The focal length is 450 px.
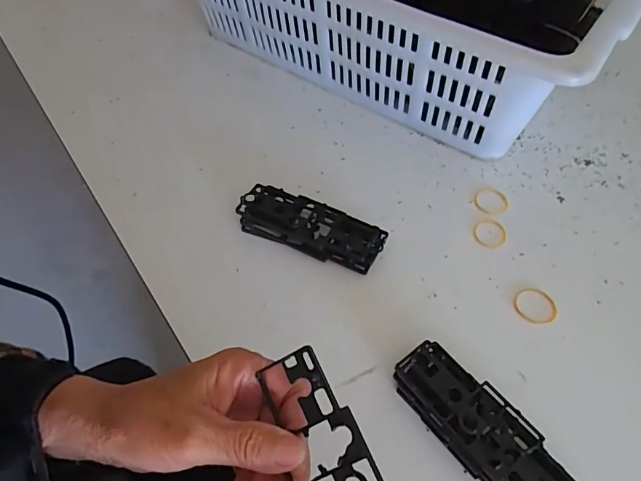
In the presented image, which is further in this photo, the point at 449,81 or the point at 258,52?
the point at 258,52

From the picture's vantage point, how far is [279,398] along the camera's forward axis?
0.800ft

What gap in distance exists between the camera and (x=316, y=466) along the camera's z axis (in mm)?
225

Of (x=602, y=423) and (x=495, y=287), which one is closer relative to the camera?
(x=602, y=423)

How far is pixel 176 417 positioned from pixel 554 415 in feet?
0.838

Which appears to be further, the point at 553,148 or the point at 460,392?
the point at 553,148

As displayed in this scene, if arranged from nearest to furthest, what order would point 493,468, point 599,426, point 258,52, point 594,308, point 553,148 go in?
point 493,468, point 599,426, point 594,308, point 553,148, point 258,52

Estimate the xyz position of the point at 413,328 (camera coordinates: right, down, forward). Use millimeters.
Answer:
(73, 68, 355)

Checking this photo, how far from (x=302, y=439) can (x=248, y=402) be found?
3.8cm

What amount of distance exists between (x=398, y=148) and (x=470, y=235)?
121 mm

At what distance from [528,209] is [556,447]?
8.21 inches

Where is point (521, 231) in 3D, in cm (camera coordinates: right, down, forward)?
(18.2, -0.9, 41.2)

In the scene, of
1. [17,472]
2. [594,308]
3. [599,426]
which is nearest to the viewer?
[17,472]

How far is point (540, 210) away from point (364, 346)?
22.0 centimetres

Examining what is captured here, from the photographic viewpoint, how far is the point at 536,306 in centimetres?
36.9

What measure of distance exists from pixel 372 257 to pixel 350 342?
0.242 ft

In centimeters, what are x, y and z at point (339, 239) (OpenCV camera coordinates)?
(1.6, -0.1, 37.8)

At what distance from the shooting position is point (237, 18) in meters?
0.535

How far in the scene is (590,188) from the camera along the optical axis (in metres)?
0.446

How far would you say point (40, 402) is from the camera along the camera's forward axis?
0.245 meters

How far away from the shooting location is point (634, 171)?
461mm

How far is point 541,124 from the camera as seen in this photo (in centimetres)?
49.5

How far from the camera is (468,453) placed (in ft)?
0.942
